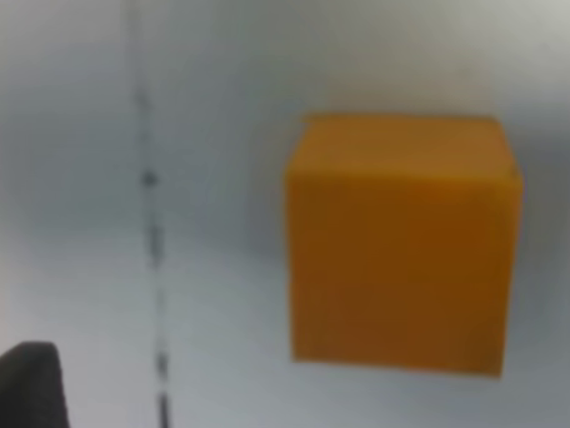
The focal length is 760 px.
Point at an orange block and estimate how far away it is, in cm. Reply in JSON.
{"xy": [401, 245], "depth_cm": 15.5}
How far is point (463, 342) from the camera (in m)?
0.16
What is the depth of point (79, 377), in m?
0.23
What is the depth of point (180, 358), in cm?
21.7
